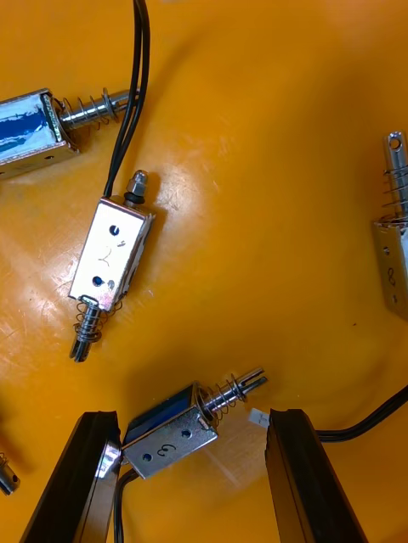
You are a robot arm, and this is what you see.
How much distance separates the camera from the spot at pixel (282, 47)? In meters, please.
roughly 0.094 meters

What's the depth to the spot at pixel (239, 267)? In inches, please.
roughly 4.2 inches

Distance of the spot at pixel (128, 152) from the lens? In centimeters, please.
roughly 10.1 centimeters

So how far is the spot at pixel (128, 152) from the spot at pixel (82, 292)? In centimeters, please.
roughly 4.4 centimeters

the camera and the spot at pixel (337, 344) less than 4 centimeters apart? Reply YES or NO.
NO

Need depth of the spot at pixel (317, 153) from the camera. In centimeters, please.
roughly 9.8 centimeters

